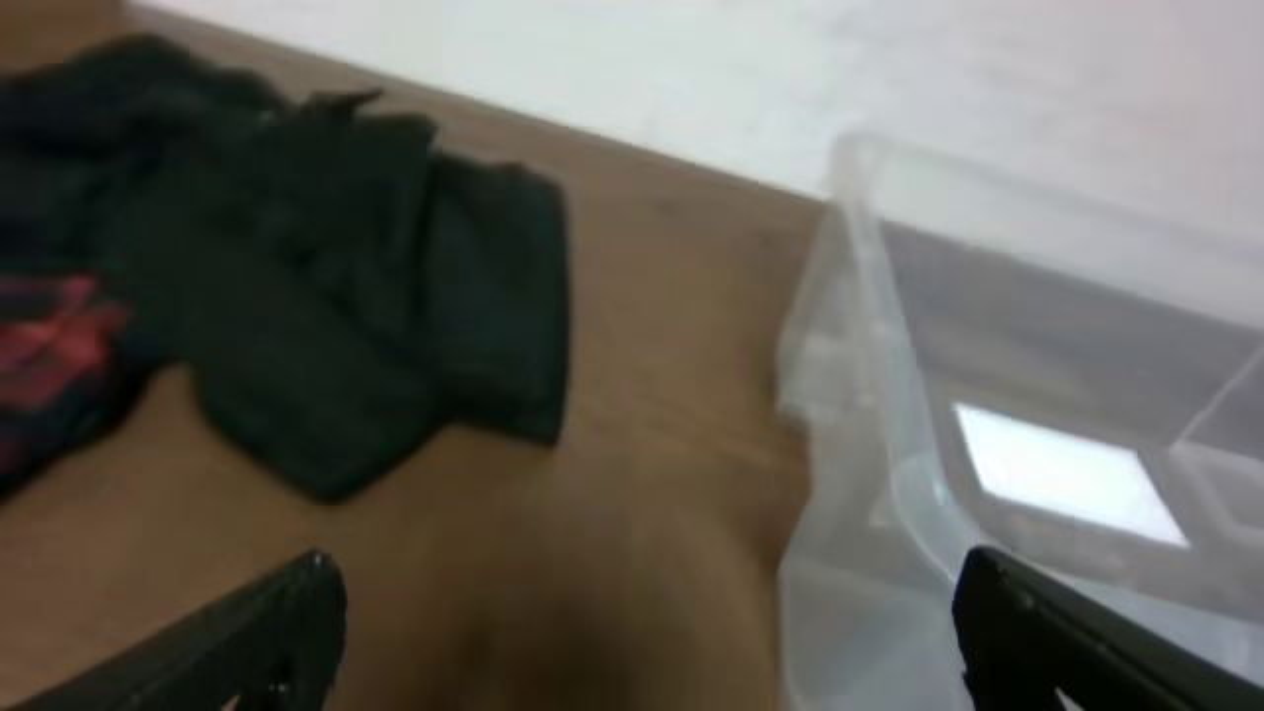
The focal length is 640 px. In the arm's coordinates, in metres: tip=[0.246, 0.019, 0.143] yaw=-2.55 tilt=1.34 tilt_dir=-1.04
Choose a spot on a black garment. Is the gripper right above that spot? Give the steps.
Black garment: at (318, 297)
Spot straight below the gripper: below the image
Offset right in the image ≈ -0.119 m
Offset up in the image ≈ 0.183 m
Image right, in the arm's axes = (cos(yaw), sin(yaw)) = (cos(-2.55), sin(-2.55)) = (-0.830, -0.558)
Image up, in the arm's axes = (-sin(yaw), cos(yaw)) = (0.558, -0.830)
Move = offset right × image right + offset up × image up = -0.119 × (-0.830, -0.558) + 0.183 × (0.558, -0.830) = (0.201, -0.085) m
Target = tip + move = (0.246, 0.019) + (0.201, -0.085) = (0.447, -0.066) m
Distance to move = √(0.201² + (-0.085)²) = 0.218 m
Lined up (within 0.02 m)? 0.218 ≥ 0.02, so no
